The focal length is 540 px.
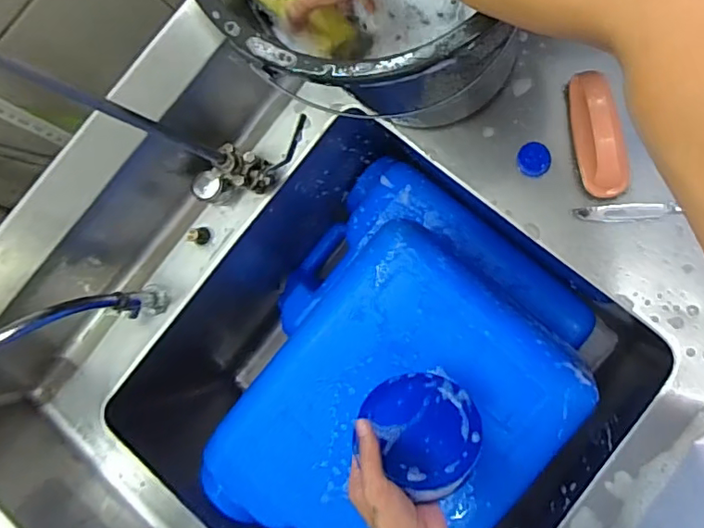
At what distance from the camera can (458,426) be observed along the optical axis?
0.531 meters

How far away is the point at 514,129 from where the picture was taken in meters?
0.618

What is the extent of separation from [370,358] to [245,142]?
311mm

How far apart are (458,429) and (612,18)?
40.1cm

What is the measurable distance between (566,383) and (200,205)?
1.606 feet

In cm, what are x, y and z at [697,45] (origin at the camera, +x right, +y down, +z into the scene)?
(15.0, -9.5, 20.5)

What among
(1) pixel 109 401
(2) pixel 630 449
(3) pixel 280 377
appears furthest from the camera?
(1) pixel 109 401

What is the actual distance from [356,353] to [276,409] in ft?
0.390

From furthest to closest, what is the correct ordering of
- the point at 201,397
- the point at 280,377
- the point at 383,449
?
the point at 201,397 > the point at 280,377 > the point at 383,449

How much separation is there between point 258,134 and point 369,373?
33.0cm

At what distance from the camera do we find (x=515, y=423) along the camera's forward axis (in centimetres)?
58.3

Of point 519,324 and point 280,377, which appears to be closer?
point 519,324

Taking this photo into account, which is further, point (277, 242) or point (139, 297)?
point (277, 242)

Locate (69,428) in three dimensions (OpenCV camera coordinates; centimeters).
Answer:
(-32.5, 19.2, 76.2)

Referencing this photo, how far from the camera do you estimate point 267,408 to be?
68.5cm

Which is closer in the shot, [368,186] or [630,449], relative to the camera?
[630,449]

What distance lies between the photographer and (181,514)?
28.44 inches

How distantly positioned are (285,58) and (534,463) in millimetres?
477

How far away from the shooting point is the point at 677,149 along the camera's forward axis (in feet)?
0.696

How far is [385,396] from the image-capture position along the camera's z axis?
55.4 centimetres

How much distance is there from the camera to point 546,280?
2.431 ft

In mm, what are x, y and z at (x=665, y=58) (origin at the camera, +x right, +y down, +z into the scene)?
(143, -94, 218)

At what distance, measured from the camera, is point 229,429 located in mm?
709
